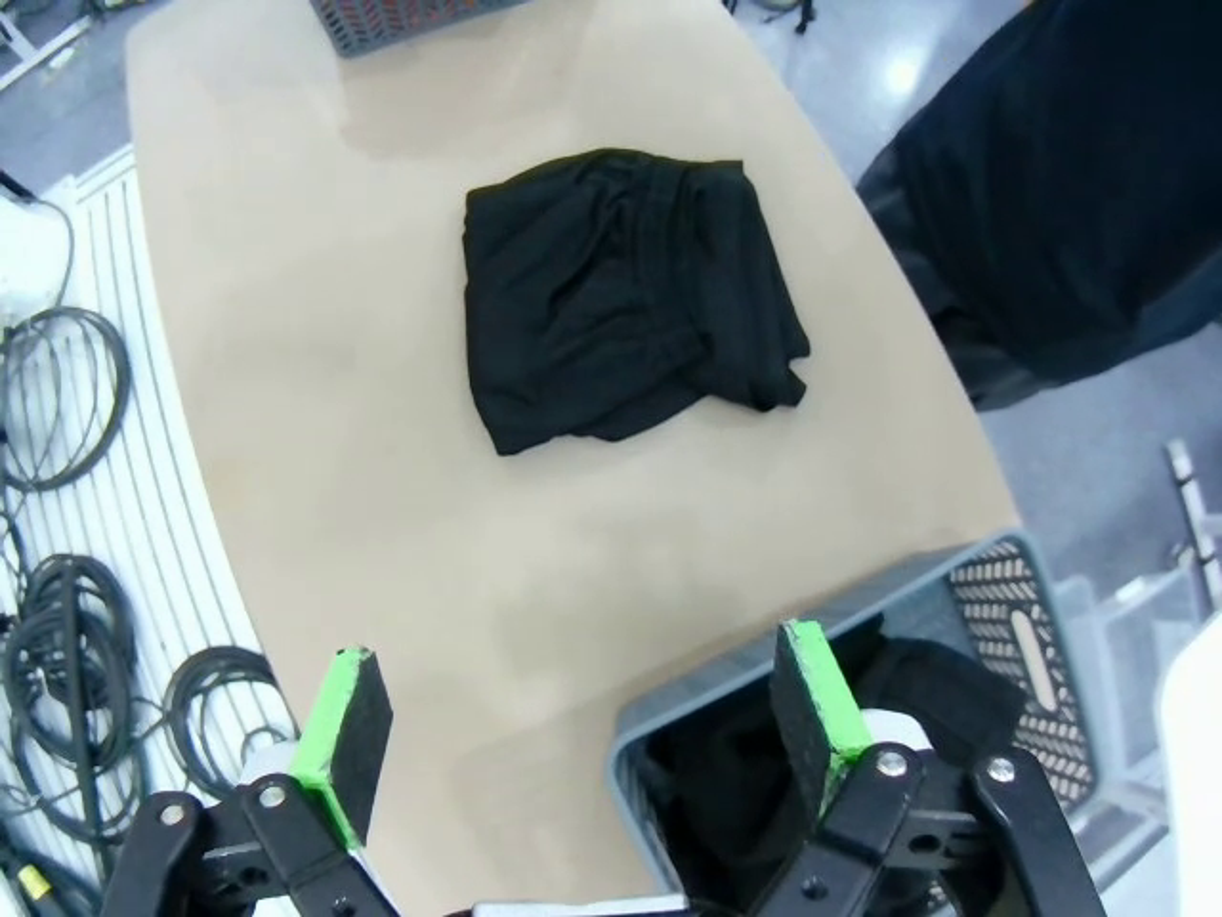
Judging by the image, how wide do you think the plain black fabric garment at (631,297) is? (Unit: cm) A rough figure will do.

24 centimeters

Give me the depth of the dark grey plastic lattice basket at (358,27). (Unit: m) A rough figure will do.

0.51 meters

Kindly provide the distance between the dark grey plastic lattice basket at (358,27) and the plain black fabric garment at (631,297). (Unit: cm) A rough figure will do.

37 centimeters

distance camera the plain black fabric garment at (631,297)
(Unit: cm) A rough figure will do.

48 centimeters

